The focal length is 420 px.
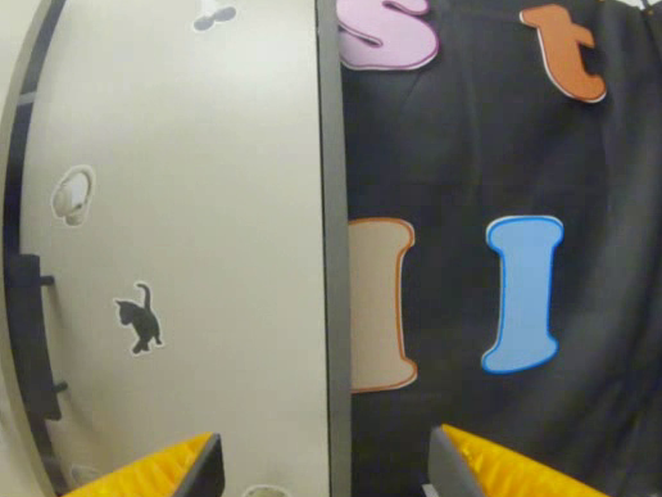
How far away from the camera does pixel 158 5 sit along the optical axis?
0.981ft

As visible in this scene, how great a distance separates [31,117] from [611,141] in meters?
0.932

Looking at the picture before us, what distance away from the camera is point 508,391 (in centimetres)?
66.0

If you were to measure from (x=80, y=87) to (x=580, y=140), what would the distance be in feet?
2.629

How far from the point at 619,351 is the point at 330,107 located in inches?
30.11

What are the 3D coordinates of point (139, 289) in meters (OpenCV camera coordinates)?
(-0.144, 0.034, 0.285)

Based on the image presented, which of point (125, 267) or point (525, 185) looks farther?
point (525, 185)

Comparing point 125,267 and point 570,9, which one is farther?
point 570,9

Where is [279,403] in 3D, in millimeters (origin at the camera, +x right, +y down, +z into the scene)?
(-38, 130, 283)

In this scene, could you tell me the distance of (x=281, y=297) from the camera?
0.284 meters

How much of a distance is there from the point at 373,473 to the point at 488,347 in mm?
336

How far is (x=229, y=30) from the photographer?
0.293m

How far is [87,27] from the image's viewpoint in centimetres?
30.4

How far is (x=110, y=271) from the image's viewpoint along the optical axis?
0.285 metres

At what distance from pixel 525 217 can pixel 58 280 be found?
0.686 meters

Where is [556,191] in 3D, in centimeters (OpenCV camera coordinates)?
(40.9, -12.0, 66.6)

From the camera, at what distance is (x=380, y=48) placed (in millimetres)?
664

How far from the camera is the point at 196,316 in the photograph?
28.4 cm

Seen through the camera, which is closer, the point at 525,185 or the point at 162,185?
the point at 162,185

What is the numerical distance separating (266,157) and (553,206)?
586 millimetres

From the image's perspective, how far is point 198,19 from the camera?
0.295 metres
